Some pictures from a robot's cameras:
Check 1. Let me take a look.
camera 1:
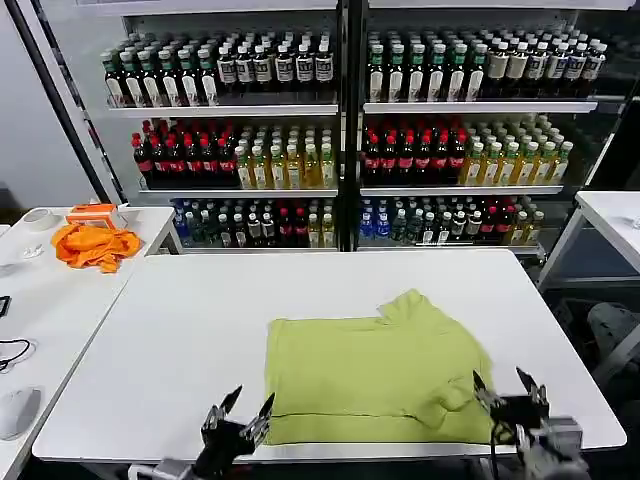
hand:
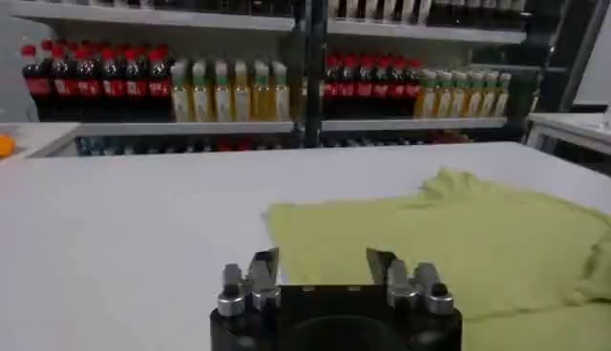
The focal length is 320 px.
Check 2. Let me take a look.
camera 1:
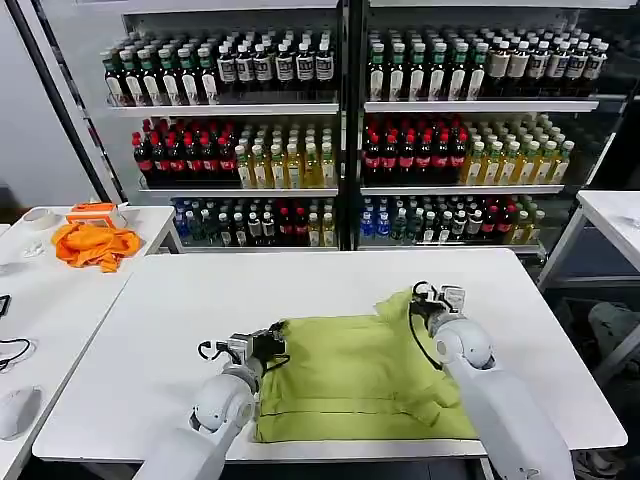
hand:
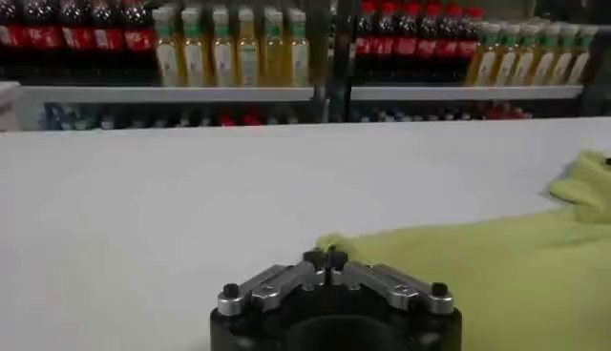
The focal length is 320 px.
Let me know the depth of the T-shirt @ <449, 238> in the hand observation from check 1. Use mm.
428 millimeters.
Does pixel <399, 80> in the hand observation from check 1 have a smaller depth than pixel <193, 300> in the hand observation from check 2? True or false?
False.
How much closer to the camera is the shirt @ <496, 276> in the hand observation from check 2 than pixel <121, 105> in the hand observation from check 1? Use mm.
855 millimeters.
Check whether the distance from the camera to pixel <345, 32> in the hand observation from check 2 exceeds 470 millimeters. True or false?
True.
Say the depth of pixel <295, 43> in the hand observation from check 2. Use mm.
896 millimeters.
